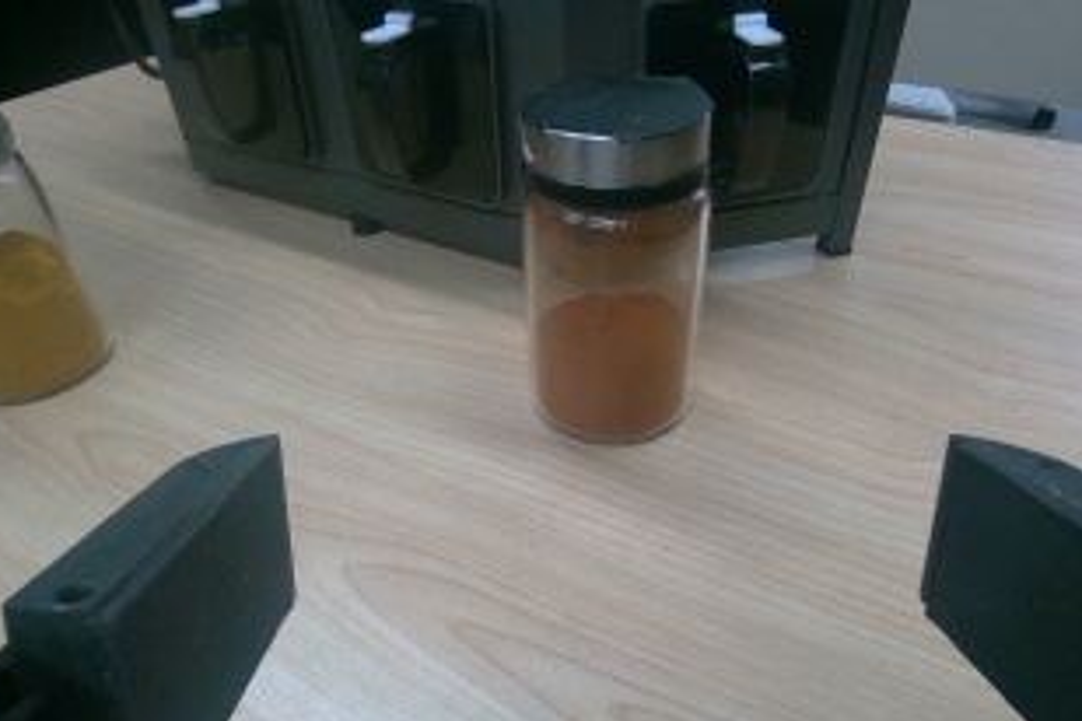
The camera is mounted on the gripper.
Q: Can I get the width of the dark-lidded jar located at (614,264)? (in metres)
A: To grasp the dark-lidded jar located at (614,264), the gripper must open about 0.058 m.
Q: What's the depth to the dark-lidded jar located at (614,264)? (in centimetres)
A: Seen from the camera, the dark-lidded jar located at (614,264) lies at a depth of 22.8 cm.
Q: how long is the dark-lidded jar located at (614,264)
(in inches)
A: The actual length of the dark-lidded jar located at (614,264) is close to 4.7 in.
